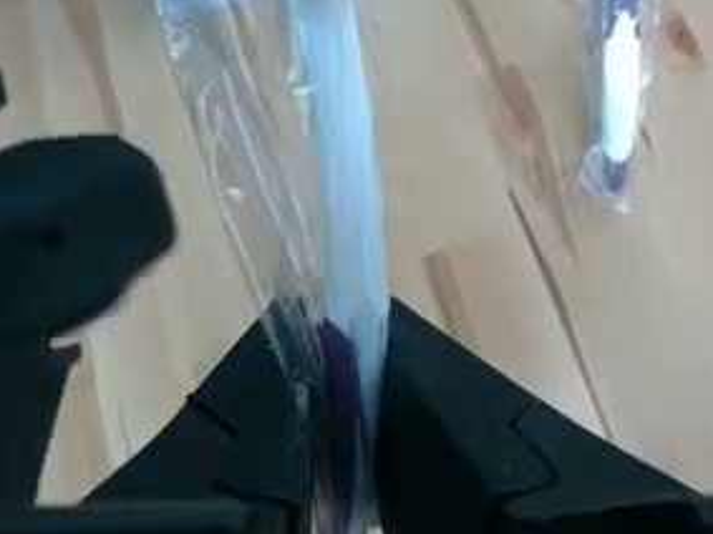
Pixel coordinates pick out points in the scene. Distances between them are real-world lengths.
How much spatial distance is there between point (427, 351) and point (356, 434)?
1.2cm

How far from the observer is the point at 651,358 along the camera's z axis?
0.313 m

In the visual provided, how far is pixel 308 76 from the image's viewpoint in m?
0.091

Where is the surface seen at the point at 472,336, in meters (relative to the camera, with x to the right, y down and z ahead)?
(0.045, 0.027, 0.339)

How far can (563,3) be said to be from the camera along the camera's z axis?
347 mm

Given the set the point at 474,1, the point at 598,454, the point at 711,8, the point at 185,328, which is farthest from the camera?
the point at 185,328

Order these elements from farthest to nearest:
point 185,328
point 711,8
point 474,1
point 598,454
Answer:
point 185,328, point 474,1, point 711,8, point 598,454

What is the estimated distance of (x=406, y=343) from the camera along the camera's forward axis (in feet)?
0.302

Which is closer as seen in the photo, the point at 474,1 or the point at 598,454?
the point at 598,454

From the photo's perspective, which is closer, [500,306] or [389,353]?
[389,353]

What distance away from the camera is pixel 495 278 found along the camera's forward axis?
339 millimetres

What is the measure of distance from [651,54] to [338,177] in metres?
0.274

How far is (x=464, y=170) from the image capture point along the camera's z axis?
351mm

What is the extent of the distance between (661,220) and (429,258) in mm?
90

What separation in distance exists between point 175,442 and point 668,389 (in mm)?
273

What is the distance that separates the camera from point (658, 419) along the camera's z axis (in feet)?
1.012

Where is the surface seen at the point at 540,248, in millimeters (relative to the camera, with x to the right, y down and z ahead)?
(72, -8, 334)

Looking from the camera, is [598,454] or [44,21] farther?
[44,21]

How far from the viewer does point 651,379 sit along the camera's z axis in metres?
0.312

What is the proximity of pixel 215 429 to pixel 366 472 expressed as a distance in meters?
0.029

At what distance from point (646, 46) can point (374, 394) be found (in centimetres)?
28.1

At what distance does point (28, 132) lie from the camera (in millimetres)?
454

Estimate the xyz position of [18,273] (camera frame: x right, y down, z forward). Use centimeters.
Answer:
(-5.5, 0.1, 13.0)
